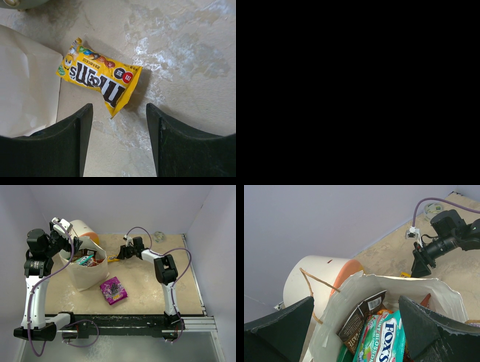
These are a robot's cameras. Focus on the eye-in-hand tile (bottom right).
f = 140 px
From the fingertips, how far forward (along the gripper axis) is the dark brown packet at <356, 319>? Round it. Approx. 3in
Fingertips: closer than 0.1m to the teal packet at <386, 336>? No
